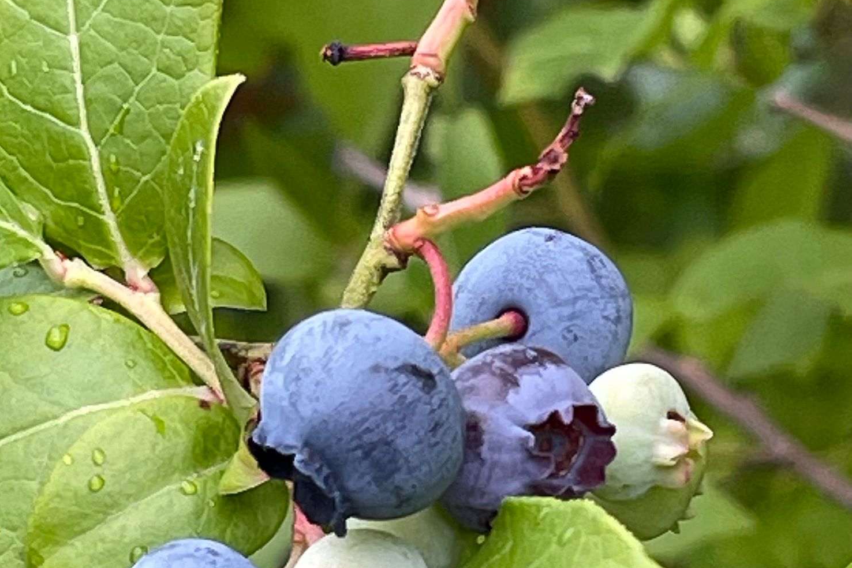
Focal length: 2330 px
What's the depth to the reddish twig at (492, 194) (millimetres)? Leave out the unit.
160
What's the depth to the blueberry at (358, 418) (millimetres)? Leave out the unit.
151
What's the depth to the green leaf at (199, 220) (millimetres)? Leave out the unit.
161
What's the depth to the dark purple berry at (525, 432) (millimetres)? Leave out the unit.
154
What's the depth to the blueberry cluster (millimetres)? Leave out the unit.
151
What's the depth to point (17, 1) (millimetres)? Leave out the unit.
179
distance from camera to point (527, 485) (millimetres)? Leave out the unit.
157
How far from the camera would you say point (130, 460) is (millimetres)? Leave out the unit.
166
